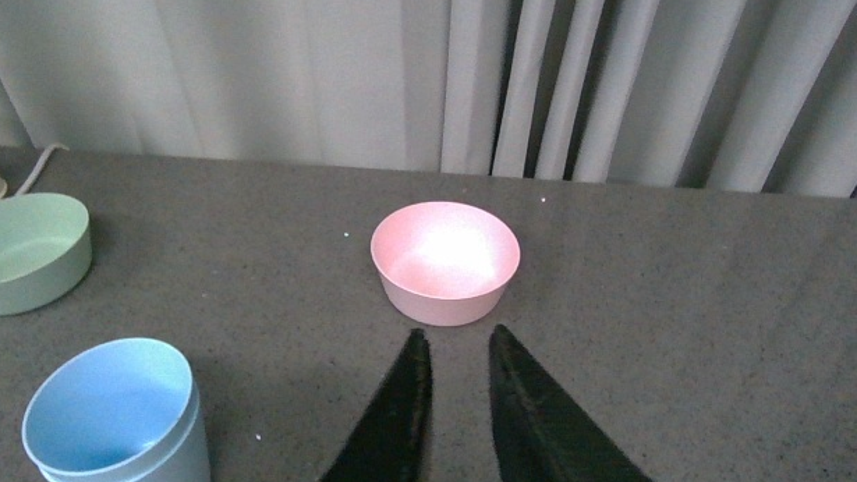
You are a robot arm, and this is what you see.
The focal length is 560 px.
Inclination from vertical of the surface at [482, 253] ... 34 deg
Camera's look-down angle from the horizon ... 39 deg
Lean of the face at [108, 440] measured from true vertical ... 12 deg
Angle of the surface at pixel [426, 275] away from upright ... 86 deg
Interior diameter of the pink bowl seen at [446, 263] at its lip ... 0.114 metres
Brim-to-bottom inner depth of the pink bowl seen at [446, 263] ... 0.041 metres
